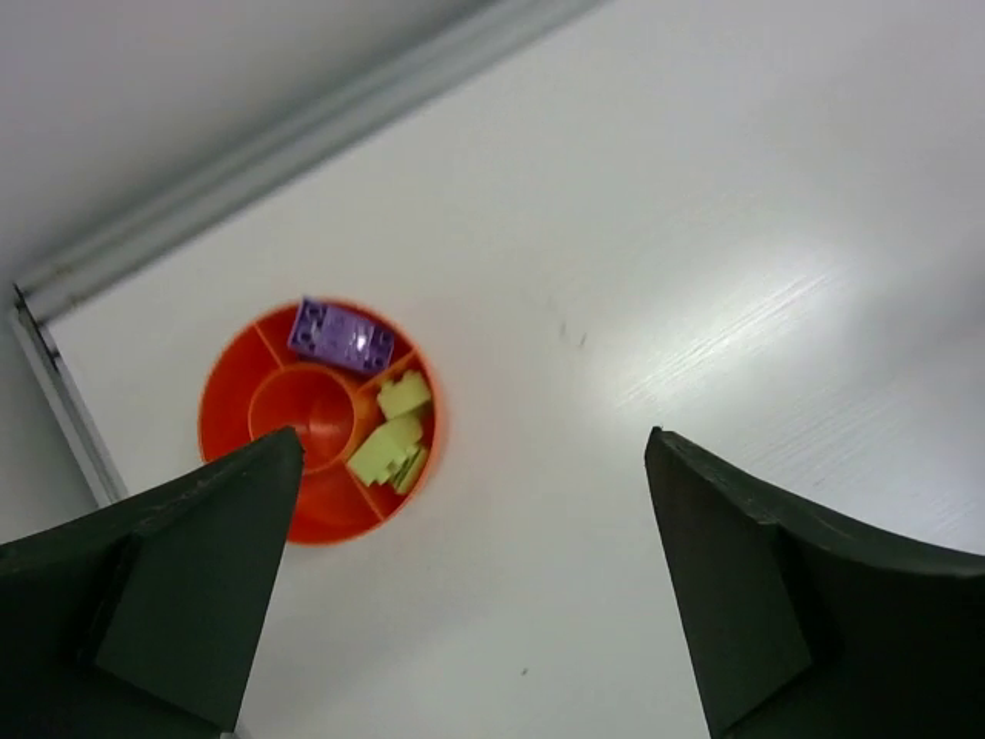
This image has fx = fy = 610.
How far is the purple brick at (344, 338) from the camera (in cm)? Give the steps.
Actual size ≈ 6.2 cm
Edge pixels: (294, 323), (392, 353)
Apparent size = √((392 - 294)² + (353 - 323)²) = 102 px
Distance = focal length · actual size / apparent size = 610 · 6.2 / 102 = 37.1 cm
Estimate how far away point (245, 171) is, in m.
0.486
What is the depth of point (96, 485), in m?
0.462
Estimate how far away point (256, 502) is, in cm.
12.3
